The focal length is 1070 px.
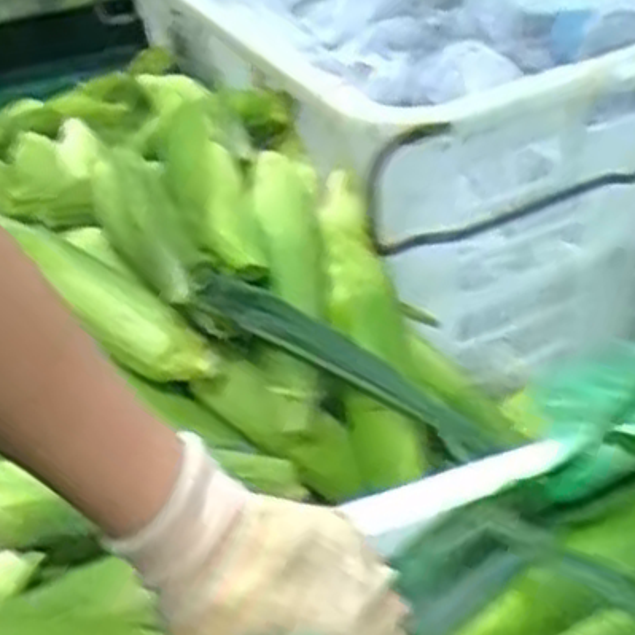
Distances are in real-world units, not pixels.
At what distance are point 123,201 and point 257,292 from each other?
0.146 meters

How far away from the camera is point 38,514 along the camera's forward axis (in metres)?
0.733

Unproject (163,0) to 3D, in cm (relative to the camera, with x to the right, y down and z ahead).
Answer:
(-15.7, -32.2, 108.3)

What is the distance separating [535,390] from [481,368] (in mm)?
54

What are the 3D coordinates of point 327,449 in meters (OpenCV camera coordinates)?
(0.007, 0.097, 0.802)

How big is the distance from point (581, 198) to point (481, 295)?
5.75 inches

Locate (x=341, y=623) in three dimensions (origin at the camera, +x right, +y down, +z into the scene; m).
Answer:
(0.010, 0.128, 0.460)

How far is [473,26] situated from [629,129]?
35.4cm

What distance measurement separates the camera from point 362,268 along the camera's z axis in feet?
2.633

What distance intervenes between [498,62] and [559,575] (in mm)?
696

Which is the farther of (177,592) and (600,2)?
(600,2)

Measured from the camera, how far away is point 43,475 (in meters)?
0.428

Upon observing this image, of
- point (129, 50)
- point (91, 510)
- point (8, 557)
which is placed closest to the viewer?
point (91, 510)

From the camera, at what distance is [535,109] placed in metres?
0.796

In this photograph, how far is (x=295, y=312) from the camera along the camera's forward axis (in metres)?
0.770

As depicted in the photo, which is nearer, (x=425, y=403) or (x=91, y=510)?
(x=91, y=510)

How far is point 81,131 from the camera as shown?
1053 millimetres

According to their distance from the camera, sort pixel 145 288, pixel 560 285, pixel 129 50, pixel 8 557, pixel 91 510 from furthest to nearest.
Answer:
pixel 129 50, pixel 560 285, pixel 145 288, pixel 8 557, pixel 91 510

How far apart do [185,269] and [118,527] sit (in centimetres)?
37.2

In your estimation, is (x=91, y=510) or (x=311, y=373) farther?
(x=311, y=373)

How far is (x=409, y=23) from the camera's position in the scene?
1265 mm

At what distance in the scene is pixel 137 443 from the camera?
411 millimetres

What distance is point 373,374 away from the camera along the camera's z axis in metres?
0.767
